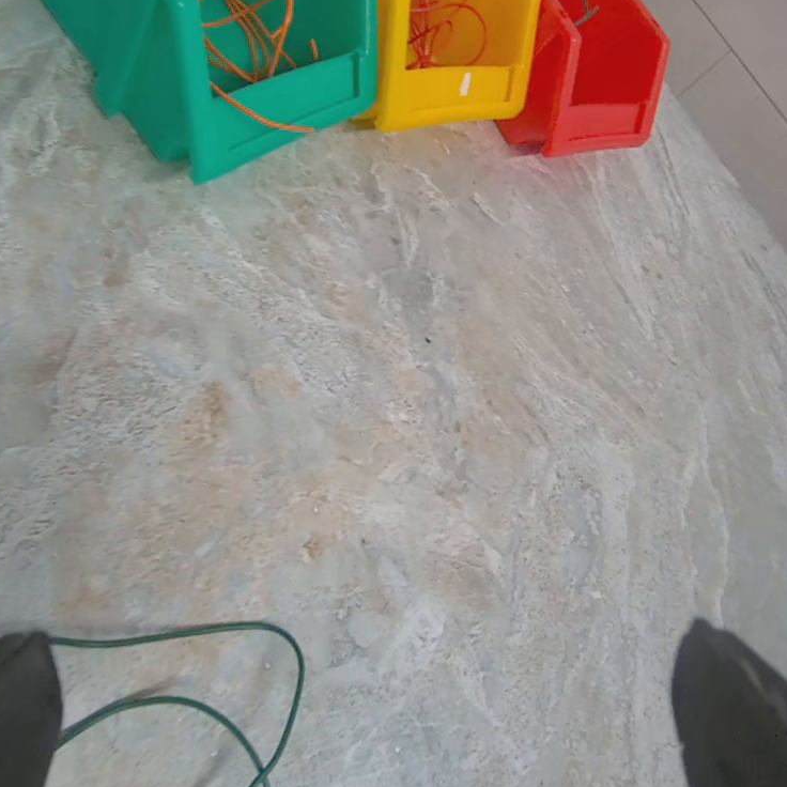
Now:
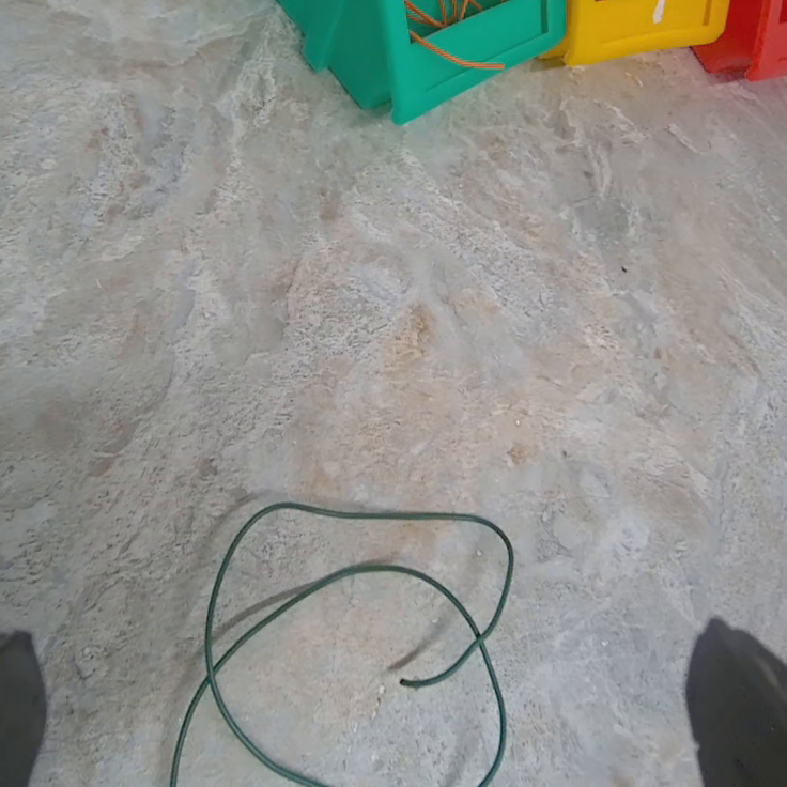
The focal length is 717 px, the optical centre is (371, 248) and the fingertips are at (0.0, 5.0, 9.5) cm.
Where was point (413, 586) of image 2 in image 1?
[189, 717]
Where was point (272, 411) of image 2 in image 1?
[28, 518]
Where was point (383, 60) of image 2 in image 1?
[181, 113]
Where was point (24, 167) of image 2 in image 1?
out of view
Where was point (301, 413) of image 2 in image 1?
[64, 518]
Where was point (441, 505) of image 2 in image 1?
[227, 613]
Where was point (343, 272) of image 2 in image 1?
[127, 346]
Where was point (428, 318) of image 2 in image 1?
[223, 397]
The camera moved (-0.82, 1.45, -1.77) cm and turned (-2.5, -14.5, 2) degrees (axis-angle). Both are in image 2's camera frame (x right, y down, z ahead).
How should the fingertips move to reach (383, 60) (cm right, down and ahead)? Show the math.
Same point in image 1: (181, 113)
Lens distortion: small, but non-square pixels can throw off triangulation
Depth by eye: about 30.8 cm
Right of the camera: about 0.5 cm
Down from the camera: about -7.6 cm
Offset = (right, down, depth) - fingertips = (0.5, -7.6, 30.8) - (0.0, 5.0, 9.5) = (0.5, -12.6, 21.3) cm
Would the fingertips close on that exact spot? no
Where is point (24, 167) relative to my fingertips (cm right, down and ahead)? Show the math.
Same point in image 1: out of view, so can't triangulate
Depth by eye: about 27.4 cm
Right of the camera: about -13.3 cm
Down from the camera: about -2.9 cm
Offset = (right, down, depth) - fingertips = (-13.3, -2.9, 27.4) - (0.0, 5.0, 9.5) = (-13.3, -7.9, 17.9) cm
Would the fingertips close on that exact spot? no
